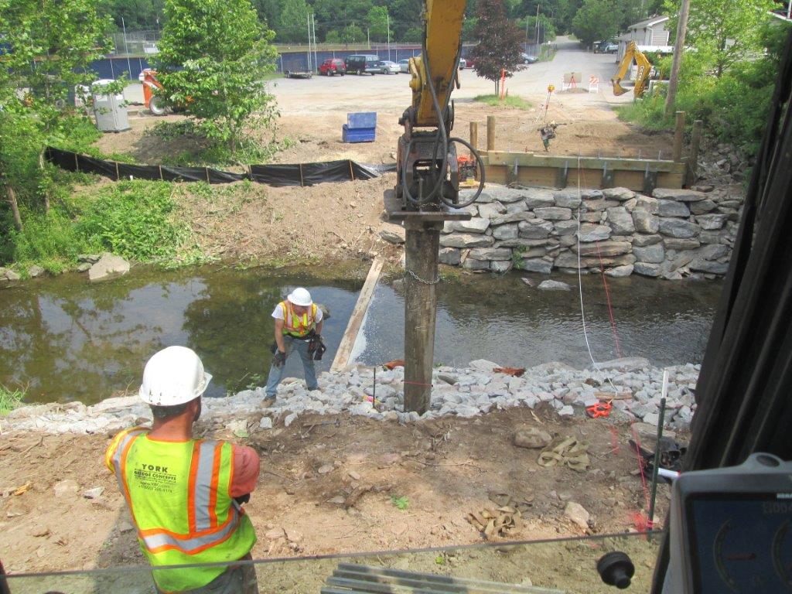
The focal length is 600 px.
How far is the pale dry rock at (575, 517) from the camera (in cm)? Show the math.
Edge pixels: (565, 506), (589, 527)
Actual size ≈ 25.9 cm
Size in pixels = sqrt((589 - 565)^2 + (527 - 506)^2) = 32 px
Depth = focal length * actual size / size in pixels = 600 * 25.9 / 32 = 485.6 cm
